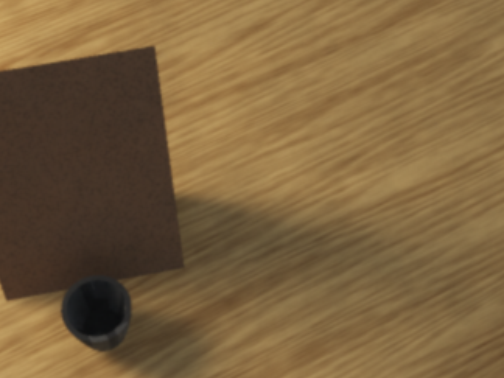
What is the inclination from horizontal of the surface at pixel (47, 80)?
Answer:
71°
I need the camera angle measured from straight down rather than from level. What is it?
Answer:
27°
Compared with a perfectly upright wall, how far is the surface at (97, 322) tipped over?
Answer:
90°
